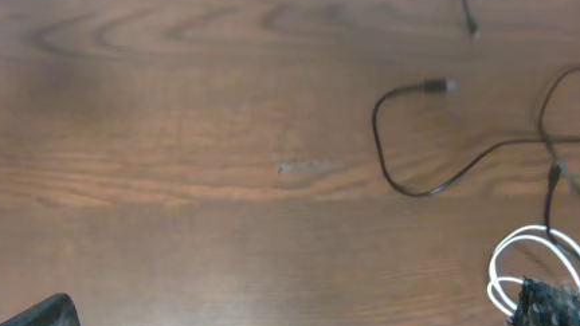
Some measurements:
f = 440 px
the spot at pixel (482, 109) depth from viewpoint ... 58.4 cm
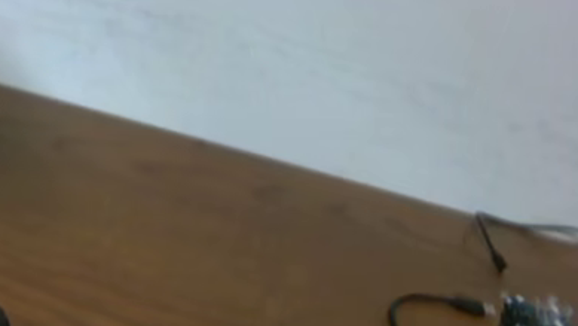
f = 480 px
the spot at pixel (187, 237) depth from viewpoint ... 46.0 cm
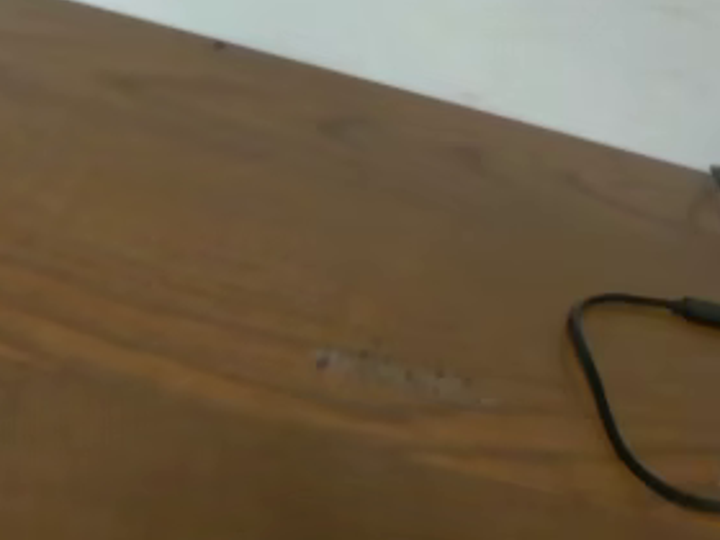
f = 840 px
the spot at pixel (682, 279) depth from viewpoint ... 50.8 cm
